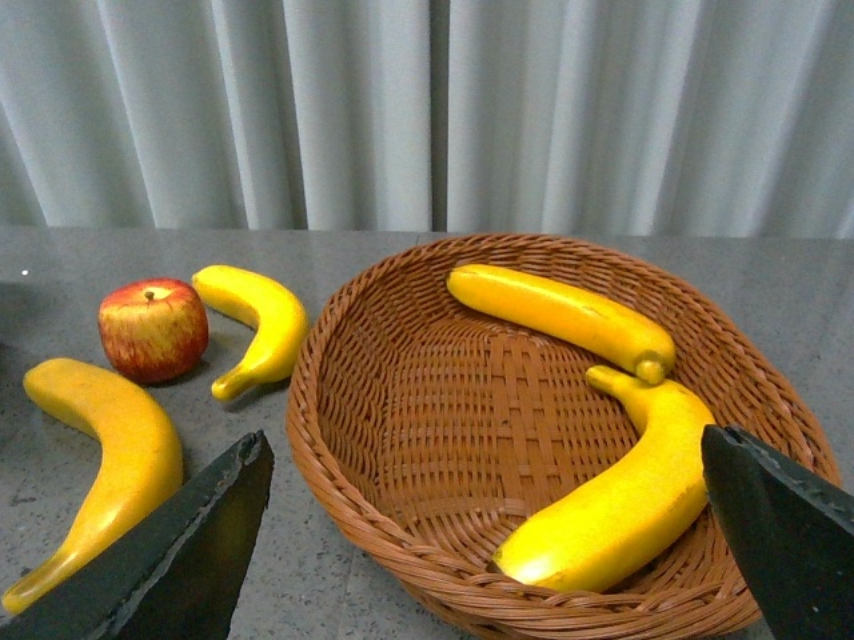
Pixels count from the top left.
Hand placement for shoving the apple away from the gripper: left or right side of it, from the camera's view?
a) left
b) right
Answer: b)
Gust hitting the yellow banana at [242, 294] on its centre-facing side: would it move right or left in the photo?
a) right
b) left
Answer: b)
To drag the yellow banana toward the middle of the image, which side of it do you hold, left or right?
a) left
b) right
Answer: b)
